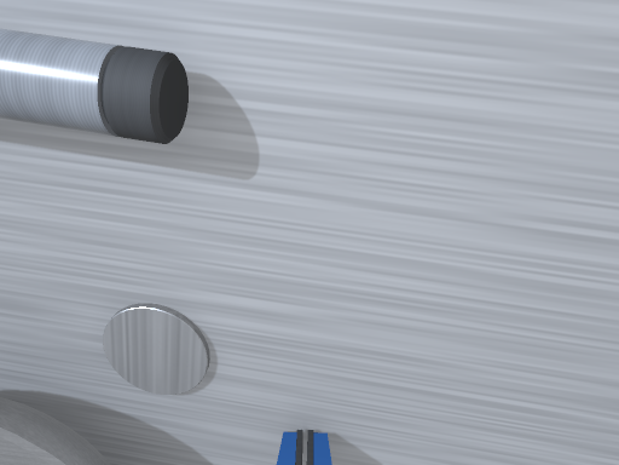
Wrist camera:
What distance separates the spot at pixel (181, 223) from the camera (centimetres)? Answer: 9.6 centimetres
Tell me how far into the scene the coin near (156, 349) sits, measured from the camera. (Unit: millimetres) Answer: 108 millimetres
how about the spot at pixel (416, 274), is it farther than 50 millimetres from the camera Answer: Yes
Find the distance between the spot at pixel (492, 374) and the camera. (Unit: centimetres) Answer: 10.1 centimetres
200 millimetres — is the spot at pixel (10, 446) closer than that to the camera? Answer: Yes
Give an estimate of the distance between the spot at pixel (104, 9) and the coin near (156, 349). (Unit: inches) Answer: 2.8 inches
